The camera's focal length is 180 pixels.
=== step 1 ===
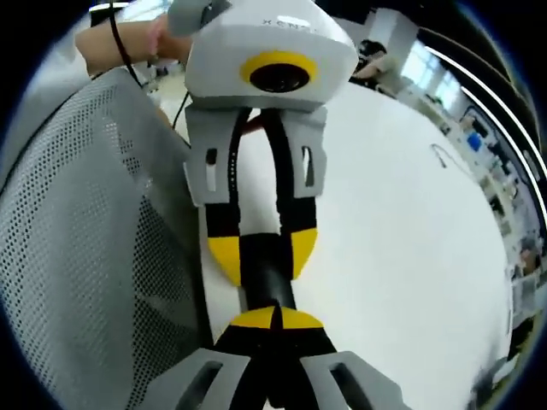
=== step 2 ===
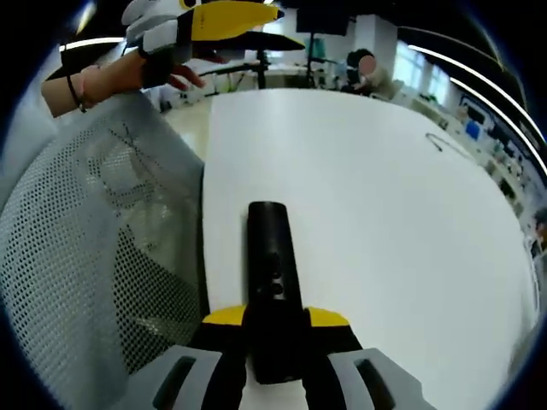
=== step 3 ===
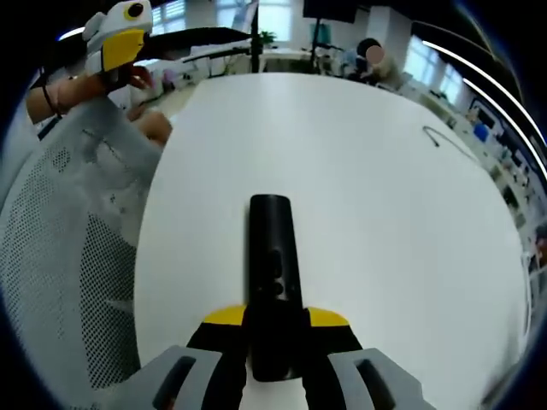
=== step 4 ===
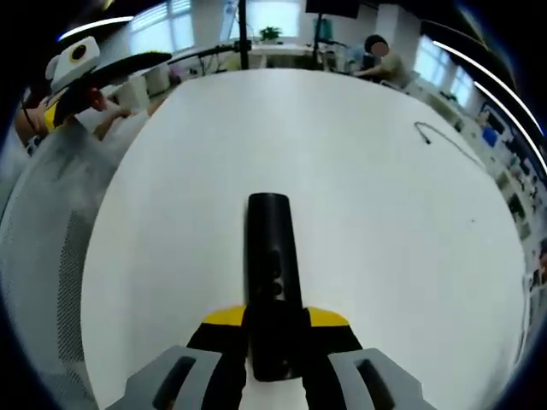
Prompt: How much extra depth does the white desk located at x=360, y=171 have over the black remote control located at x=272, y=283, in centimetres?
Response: Estimated 9.2 centimetres.

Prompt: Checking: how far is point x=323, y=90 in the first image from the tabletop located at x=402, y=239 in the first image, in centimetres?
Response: ~21.5 centimetres

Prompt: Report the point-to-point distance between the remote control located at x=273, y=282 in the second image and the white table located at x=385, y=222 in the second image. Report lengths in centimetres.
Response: 14.9 centimetres or so.

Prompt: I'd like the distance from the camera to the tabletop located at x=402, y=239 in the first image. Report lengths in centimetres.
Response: Its depth is about 19.8 centimetres.

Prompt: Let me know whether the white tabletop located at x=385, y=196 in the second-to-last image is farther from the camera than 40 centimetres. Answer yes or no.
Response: No.

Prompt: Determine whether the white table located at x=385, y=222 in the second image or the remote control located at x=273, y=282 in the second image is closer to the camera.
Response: The remote control is in front.

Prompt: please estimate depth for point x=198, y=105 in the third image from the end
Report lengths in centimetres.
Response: 293.8 centimetres, roughly.

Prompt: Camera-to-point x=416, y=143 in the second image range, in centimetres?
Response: Around 34.6 centimetres.

